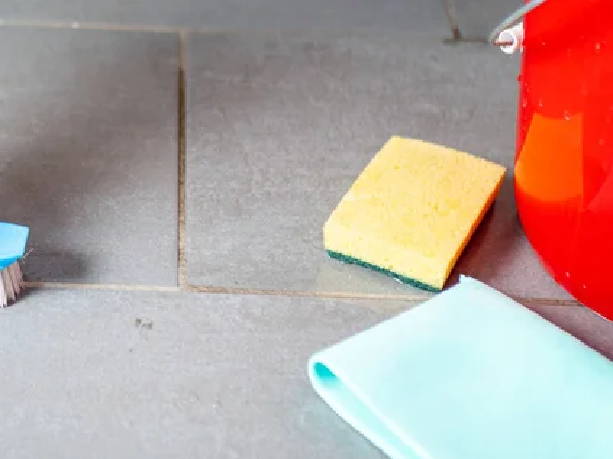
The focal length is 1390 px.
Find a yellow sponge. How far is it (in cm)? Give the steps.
Location: (413, 212)
Edges: (329, 255), (497, 164)
Apparent size = sqrt((497 - 329)^2 + (255 - 164)^2) = 191 px
Real size ≈ 11.3 cm
Depth = focal length * real size / apparent size = 1390 * 11.3 / 191 = 82.2 cm
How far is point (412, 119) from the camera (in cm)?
94.0
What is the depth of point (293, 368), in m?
0.772
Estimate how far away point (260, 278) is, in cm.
81.9
